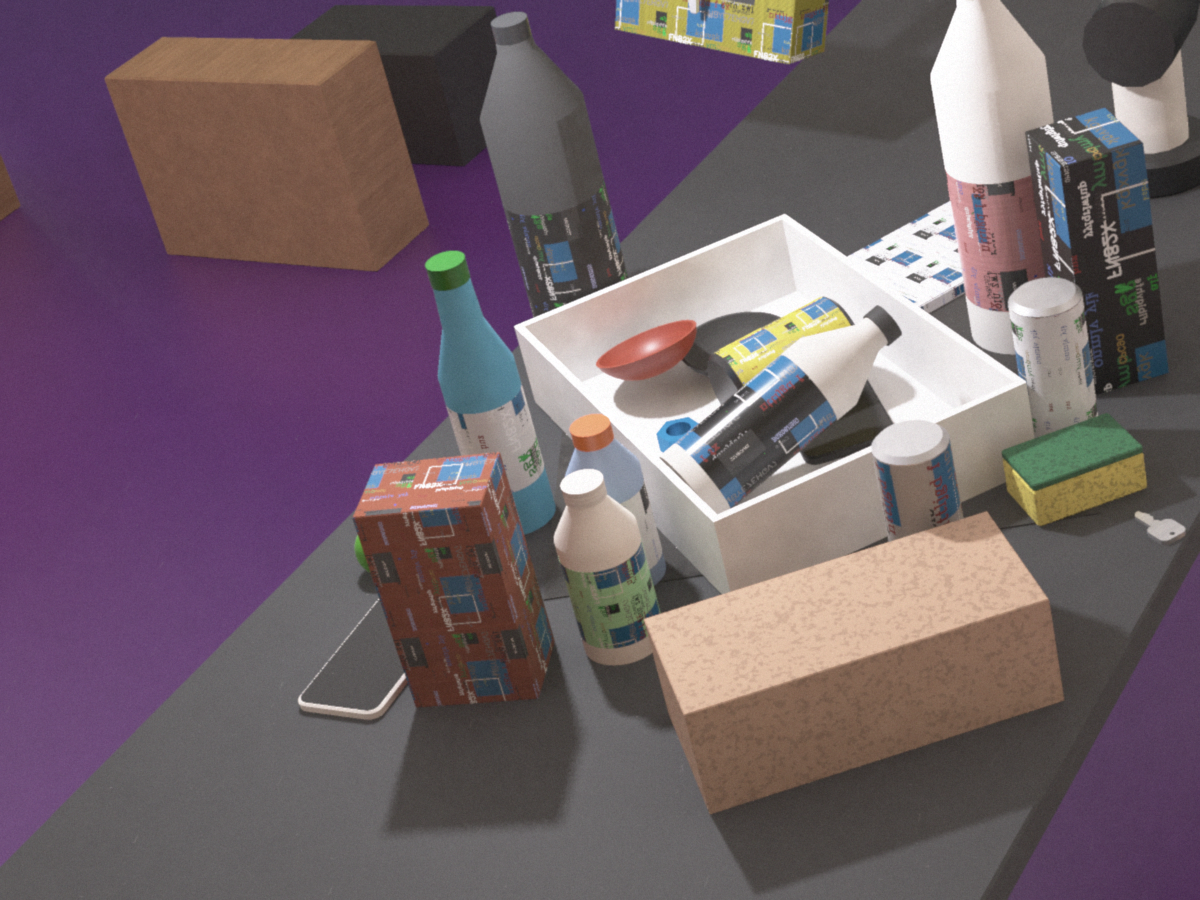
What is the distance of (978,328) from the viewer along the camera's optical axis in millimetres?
1904

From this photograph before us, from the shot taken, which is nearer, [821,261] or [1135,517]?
[1135,517]

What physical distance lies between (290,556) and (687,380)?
162.5cm

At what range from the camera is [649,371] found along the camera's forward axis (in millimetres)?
1911

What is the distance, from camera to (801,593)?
60.74 inches

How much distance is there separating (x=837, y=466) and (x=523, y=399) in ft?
0.860

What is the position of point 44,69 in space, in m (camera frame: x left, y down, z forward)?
(1.317, -0.902, 5.560)

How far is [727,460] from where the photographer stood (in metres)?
1.739

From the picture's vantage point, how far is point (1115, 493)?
5.543 ft

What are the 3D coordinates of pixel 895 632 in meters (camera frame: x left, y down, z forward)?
(-0.187, 0.116, 1.486)

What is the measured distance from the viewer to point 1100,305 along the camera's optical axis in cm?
177.6

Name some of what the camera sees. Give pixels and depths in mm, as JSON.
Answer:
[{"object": "bottle", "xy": [779, 411], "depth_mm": 1744}, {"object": "sponge", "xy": [1074, 469], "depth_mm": 1672}]

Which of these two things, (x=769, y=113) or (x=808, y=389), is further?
(x=769, y=113)

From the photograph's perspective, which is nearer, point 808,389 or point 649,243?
point 808,389

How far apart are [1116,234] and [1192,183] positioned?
0.341m

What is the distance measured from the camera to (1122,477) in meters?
1.685

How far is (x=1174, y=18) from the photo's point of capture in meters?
1.983

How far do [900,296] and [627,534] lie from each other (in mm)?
371
